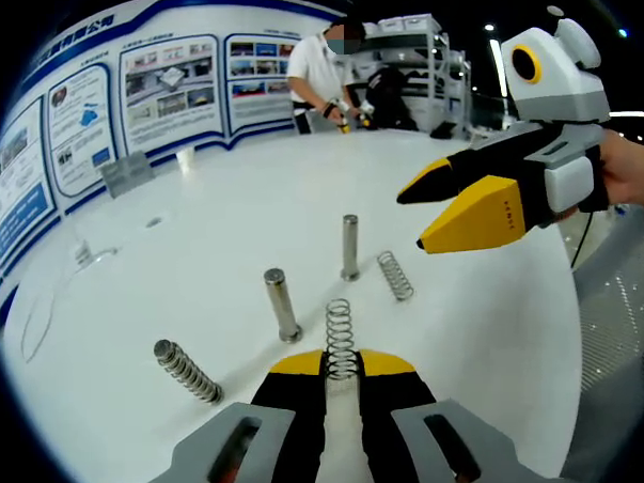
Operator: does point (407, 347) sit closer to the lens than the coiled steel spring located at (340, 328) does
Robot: Yes
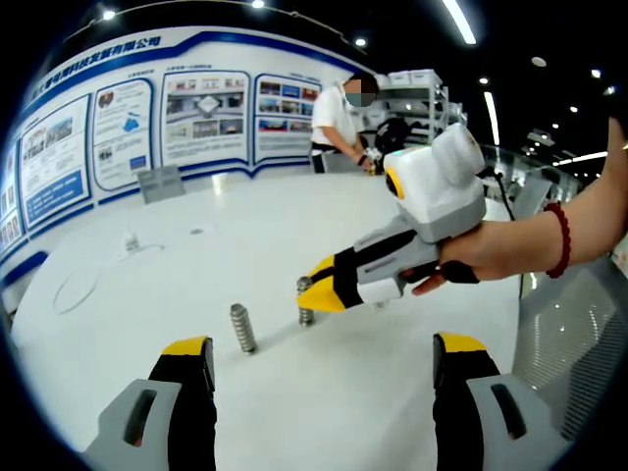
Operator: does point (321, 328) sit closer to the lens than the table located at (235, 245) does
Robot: Yes
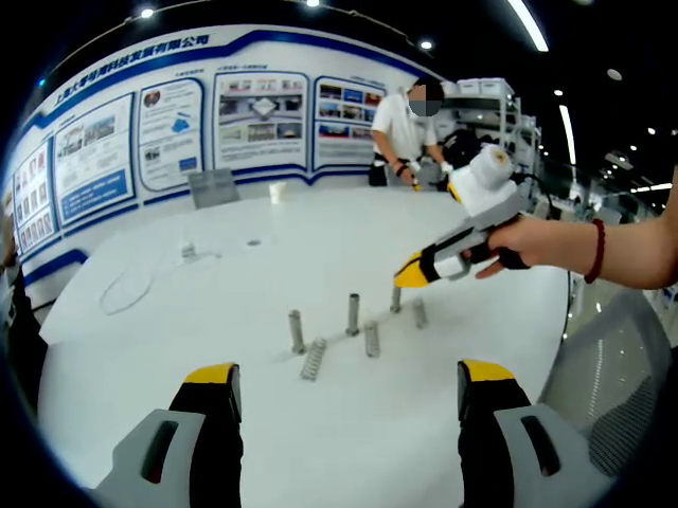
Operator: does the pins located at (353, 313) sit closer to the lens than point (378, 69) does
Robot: Yes
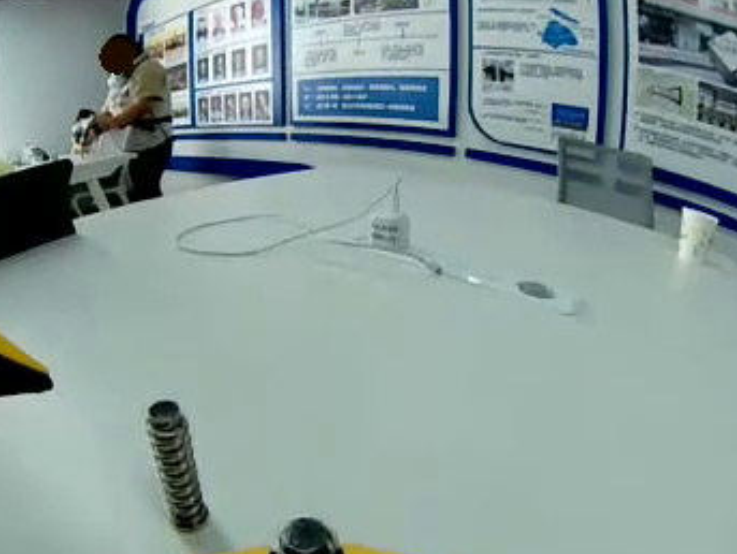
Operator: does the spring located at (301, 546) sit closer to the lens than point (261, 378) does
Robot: Yes
